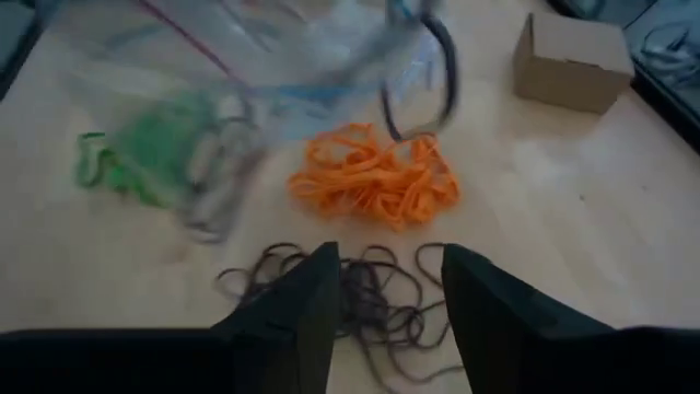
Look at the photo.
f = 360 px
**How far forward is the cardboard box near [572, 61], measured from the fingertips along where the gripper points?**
30.8 centimetres.

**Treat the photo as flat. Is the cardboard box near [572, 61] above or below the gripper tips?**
Above.

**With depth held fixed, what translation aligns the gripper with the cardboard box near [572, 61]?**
22.3 centimetres right; 6.1 centimetres up.

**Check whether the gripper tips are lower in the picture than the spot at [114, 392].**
No.

